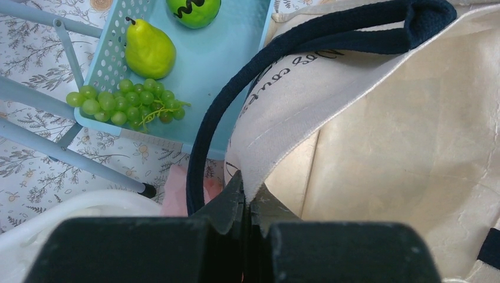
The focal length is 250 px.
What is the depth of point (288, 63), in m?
0.135
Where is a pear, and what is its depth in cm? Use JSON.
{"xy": [150, 50], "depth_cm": 34.3}
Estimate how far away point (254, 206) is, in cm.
9.1
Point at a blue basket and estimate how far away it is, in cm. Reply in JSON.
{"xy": [217, 47], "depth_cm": 41.5}
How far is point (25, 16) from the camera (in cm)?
23.8
